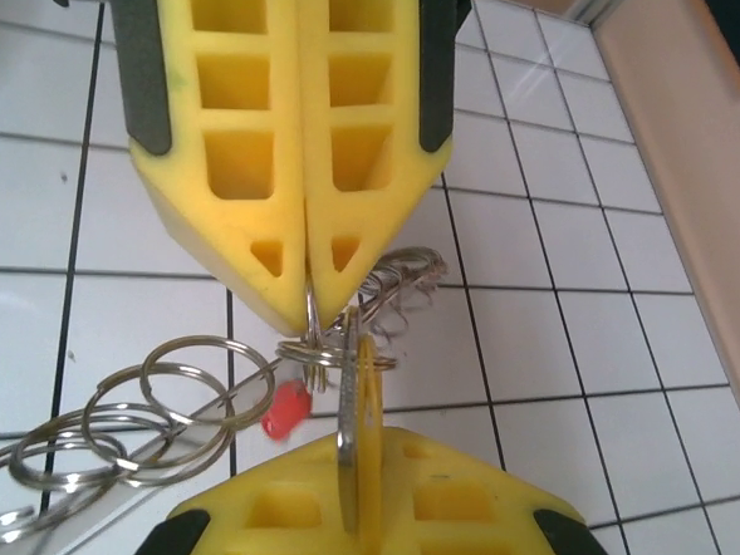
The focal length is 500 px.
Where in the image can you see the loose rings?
(170, 408)

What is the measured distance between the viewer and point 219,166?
0.262 ft

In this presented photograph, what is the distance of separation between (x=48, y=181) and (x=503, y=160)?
0.41 meters

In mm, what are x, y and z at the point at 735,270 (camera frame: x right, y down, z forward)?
(404, -8, 553)

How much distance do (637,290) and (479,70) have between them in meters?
0.29

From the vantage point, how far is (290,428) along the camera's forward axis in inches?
12.65

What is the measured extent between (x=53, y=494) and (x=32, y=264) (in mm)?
138

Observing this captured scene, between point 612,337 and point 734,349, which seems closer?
point 612,337

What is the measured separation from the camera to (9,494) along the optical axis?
0.842 feet

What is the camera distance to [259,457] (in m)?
0.31

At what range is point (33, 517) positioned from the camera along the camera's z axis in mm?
256

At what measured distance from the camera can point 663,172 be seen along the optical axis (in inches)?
24.77

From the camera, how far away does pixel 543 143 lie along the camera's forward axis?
1.813 feet

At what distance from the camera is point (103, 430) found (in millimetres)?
284

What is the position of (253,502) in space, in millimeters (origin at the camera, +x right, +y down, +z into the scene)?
(-16, 30, 67)

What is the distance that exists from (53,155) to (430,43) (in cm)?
34.7

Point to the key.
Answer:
[349, 427]

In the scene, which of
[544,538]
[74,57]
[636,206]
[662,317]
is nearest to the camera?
[544,538]

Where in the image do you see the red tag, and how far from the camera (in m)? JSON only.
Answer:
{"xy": [285, 408], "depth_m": 0.318}

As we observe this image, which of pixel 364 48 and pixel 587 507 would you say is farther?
pixel 587 507
